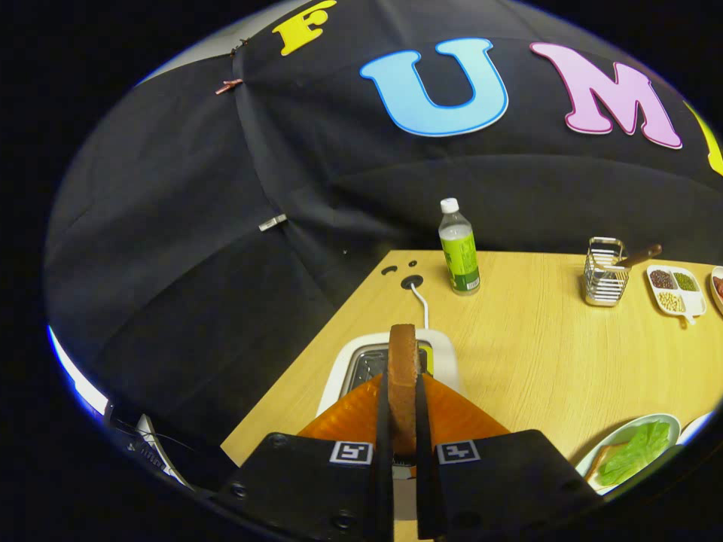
the capped bottle near <459, 248> depth value: 43.1 cm
depth to the toaster near <444, 350>: 20.0 cm
the wooden table near <534, 354> z-depth: 28.9 cm
closest to lens, the point at <541, 198> or the point at <368, 339>: the point at <368, 339>
farther one between the point at <224, 153> and the point at <534, 172>: the point at <224, 153>
deeper of the point at <473, 194> and the point at <196, 245>: the point at <196, 245>
the point at <480, 172> z-depth: 47.6 cm
dist the wooden table near <534, 354> to the capped bottle near <459, 248>: 25.6 cm
